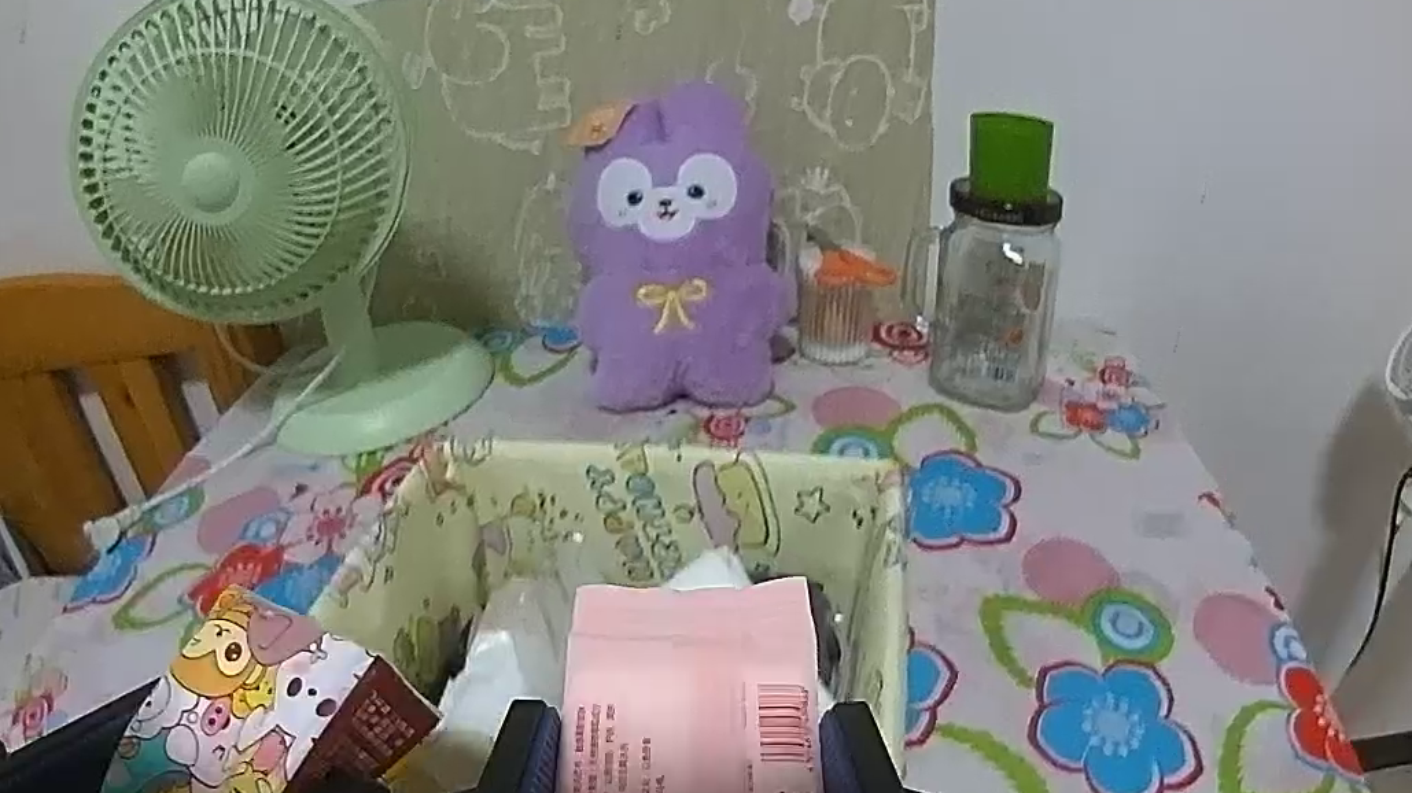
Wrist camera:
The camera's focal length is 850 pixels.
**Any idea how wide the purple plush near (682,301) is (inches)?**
4.9 inches.

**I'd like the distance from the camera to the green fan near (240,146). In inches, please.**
14.6 inches.

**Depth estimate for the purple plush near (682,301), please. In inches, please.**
20.2 inches.

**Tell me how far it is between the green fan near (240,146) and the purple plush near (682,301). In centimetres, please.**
28.0 centimetres.

